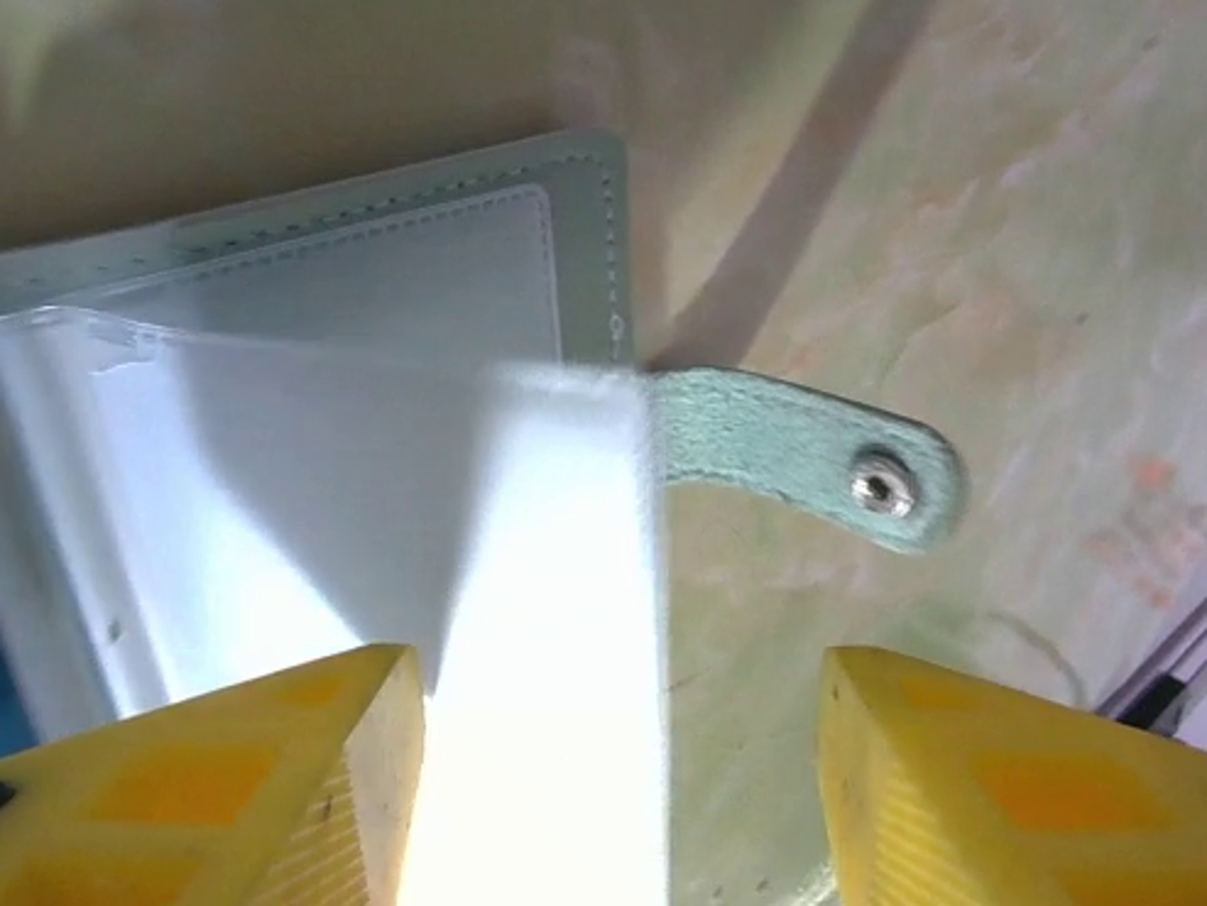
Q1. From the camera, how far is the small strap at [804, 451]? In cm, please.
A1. Roughly 14.8 cm from the viewpoint.

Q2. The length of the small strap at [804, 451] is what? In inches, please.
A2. Best guess, 1.9 in.

